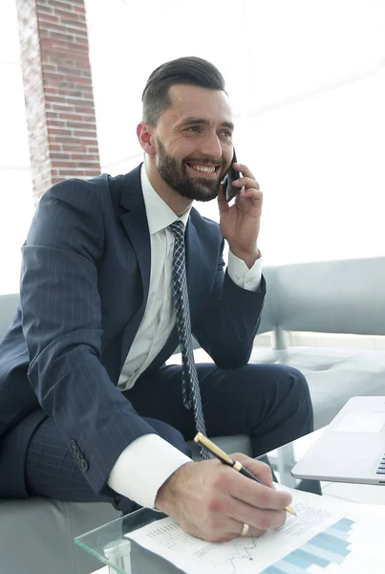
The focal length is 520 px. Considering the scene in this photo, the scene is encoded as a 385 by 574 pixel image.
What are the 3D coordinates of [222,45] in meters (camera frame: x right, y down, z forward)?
(0.31, -2.56, 5.48)

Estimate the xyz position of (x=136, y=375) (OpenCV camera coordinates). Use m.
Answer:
(-0.16, 0.25, 1.47)

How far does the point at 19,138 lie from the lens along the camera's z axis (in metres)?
8.02

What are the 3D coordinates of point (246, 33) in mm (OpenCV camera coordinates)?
(553, -2566, 5254)

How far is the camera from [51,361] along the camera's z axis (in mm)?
916

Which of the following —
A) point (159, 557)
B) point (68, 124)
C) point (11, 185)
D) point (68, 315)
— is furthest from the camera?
point (11, 185)

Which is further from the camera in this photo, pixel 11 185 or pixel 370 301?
pixel 11 185

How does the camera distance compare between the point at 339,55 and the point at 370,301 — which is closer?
the point at 370,301

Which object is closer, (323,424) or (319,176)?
(323,424)

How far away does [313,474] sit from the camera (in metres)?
0.88

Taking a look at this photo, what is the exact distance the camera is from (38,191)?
4.44 metres

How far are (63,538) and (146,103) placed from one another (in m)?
1.18

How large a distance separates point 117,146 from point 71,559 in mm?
7230

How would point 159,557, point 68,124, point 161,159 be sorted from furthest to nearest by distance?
point 68,124
point 161,159
point 159,557

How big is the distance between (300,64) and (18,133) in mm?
4822

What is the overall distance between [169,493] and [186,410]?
715 mm

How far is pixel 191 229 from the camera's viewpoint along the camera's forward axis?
156 cm

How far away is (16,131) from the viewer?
792 cm

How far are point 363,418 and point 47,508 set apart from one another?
73 centimetres

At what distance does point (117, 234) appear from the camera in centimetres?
128

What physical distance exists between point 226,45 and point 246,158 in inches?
46.5

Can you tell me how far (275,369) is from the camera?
4.88 feet

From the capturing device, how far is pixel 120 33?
687 cm
